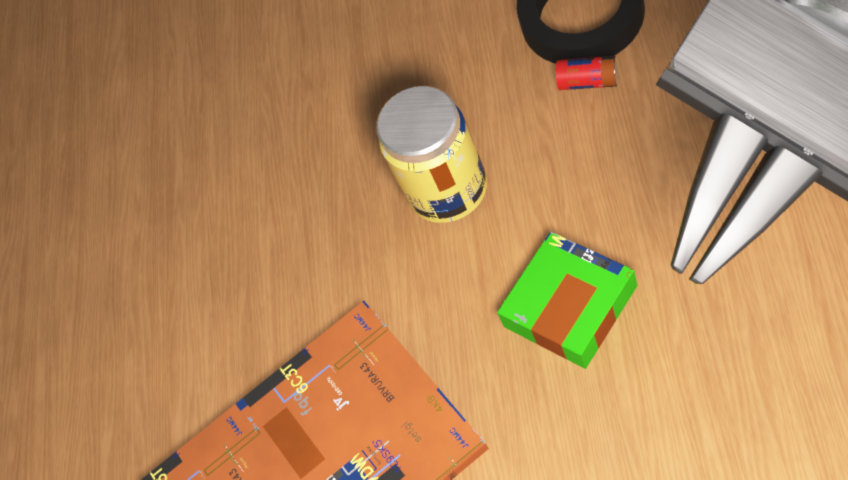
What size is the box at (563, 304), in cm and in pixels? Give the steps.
Physical size ≈ 8.3 cm
Edges: (539, 344), (595, 253)
Size in pixels = √((595 − 539)² + (344 − 253)²) = 107 px
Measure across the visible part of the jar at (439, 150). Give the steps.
Physical size ≈ 6.7 cm
Edges: (391, 170), (471, 138)
Size in pixels = √((471 − 391)² + (170 − 138)²) = 86 px
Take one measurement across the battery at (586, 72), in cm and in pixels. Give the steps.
Physical size ≈ 5.2 cm
Edges: (556, 75), (617, 71)
Size in pixels = √((617 − 556)² + (75 − 71)²) = 61 px
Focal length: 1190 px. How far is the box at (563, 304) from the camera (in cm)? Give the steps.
Depth = focal length × physical size / size in pixels = 1190 × 8.3 / 107 = 92.3 cm
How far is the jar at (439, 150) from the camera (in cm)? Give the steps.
Depth = focal length × physical size / size in pixels = 1190 × 6.7 / 86 = 92.7 cm
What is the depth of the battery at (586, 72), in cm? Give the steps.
Depth = focal length × physical size / size in pixels = 1190 × 5.2 / 61 = 101.4 cm
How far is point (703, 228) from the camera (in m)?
0.605
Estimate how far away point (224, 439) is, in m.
0.939
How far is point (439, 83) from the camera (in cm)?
107.0
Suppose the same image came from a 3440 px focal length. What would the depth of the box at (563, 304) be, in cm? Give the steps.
Depth = focal length × physical size / size in pixels = 3440 × 8.3 / 107 = 266.8 cm
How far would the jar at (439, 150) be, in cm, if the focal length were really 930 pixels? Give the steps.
Depth = focal length × physical size / size in pixels = 930 × 6.7 / 86 = 72.5 cm
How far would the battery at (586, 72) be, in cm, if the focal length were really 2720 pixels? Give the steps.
Depth = focal length × physical size / size in pixels = 2720 × 5.2 / 61 = 231.9 cm
